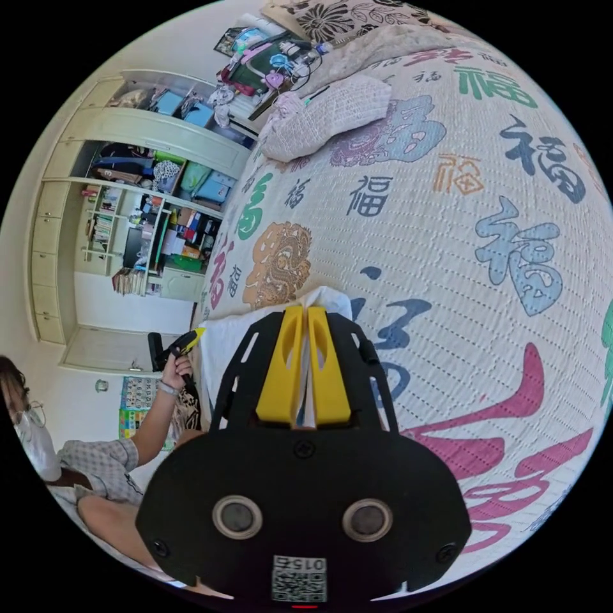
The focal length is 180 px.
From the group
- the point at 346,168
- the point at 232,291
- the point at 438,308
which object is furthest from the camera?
the point at 232,291

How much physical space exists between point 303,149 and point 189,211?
6.563ft

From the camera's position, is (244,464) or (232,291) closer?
(244,464)

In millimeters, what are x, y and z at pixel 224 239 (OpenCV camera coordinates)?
(-274, -237, 529)

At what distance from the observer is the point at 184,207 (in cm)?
149.0

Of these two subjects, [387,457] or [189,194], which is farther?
[189,194]

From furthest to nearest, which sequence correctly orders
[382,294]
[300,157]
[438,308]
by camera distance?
[300,157]
[382,294]
[438,308]

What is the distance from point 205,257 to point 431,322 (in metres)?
2.812

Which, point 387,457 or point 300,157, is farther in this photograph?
point 300,157

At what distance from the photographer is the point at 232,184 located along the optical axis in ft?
5.487

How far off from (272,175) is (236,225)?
0.159 m

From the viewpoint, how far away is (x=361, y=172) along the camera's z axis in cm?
17.6

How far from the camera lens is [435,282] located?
11.6 centimetres

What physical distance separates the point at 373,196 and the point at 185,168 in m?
2.245

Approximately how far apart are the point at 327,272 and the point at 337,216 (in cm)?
7.1

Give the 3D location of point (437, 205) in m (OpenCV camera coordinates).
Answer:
(0.112, -0.091, 0.115)

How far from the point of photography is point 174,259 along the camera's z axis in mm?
1805

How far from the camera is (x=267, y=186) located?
35.2 centimetres

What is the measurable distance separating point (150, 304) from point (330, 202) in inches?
119.19

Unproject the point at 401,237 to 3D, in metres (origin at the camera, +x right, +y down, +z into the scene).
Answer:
(0.083, -0.065, 0.139)

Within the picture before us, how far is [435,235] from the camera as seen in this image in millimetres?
117

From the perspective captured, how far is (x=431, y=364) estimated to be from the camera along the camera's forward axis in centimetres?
11.0

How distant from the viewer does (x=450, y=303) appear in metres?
0.106
